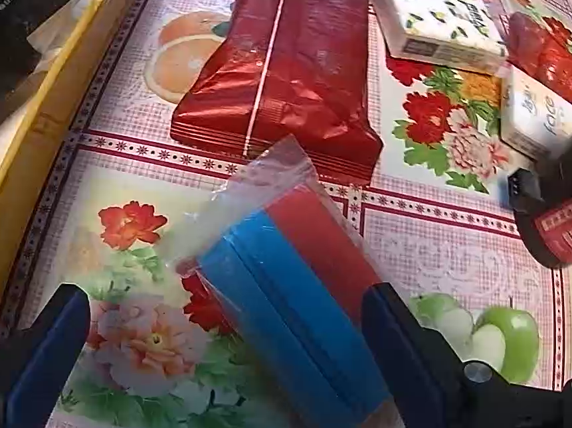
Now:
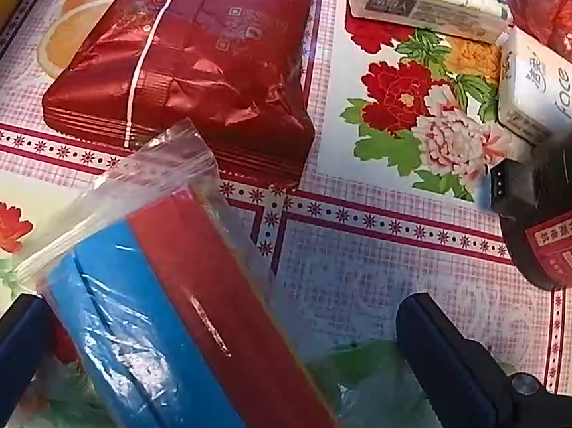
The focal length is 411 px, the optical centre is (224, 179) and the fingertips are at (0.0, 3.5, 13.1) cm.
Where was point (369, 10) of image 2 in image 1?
[404, 52]
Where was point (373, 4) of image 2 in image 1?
[407, 48]
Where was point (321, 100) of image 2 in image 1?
[376, 121]
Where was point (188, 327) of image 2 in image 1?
[325, 288]
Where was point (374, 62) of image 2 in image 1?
[410, 92]
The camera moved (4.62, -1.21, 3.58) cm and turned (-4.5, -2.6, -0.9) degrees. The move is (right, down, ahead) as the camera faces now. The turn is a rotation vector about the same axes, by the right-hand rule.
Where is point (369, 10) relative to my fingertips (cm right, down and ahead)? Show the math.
Same point in image 1: (404, 52)
Lens distortion: too large to triangulate
Estimated depth ≈ 14.8 cm
Right of the camera ≈ 5.8 cm
Down from the camera ≈ -6.8 cm
From the fingertips = (right, down, depth) − fingertips = (5.8, -6.8, 14.8) − (0.0, 3.5, 13.1) = (5.8, -10.3, 1.7) cm
Between the fingers? no
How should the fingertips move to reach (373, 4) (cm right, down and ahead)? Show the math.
Same point in image 1: (407, 48)
Lens distortion: too large to triangulate
Estimated depth ≈ 14.4 cm
Right of the camera ≈ 5.9 cm
Down from the camera ≈ -6.9 cm
From the fingertips = (right, down, depth) − fingertips = (5.9, -6.9, 14.4) − (0.0, 3.5, 13.1) = (5.9, -10.4, 1.3) cm
Between the fingers? no
